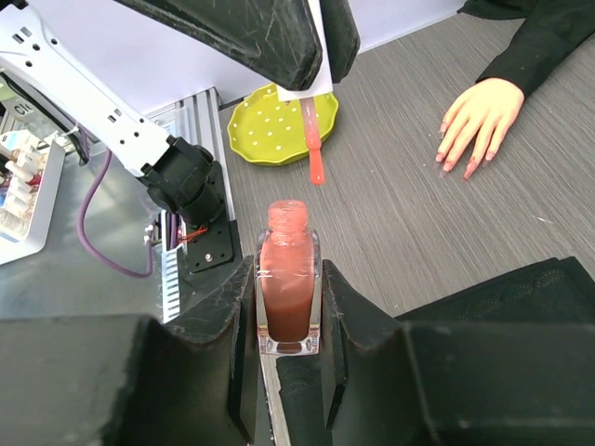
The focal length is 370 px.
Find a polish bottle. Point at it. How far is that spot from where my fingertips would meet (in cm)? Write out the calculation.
Where the fingertips would meet: at (292, 266), depth: about 14.9 cm
Polish bottle: at (288, 264), depth: about 10.7 cm
Forward = object depth - fingertip depth = 10.7 - 14.9 = -4.2 cm
Right of the fingertips: about 0.0 cm
Down from the fingertips: about -0.6 cm
Total distance = sqrt(forward^2 + right^2 + down^2) = sqrt((-4.2)^2 + 0.0^2 + (-0.6)^2) = 4.2 cm
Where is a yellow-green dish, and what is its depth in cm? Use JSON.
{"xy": [265, 129], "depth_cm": 63.0}
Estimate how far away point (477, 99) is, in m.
0.500
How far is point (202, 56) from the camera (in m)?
0.688
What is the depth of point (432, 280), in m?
0.429
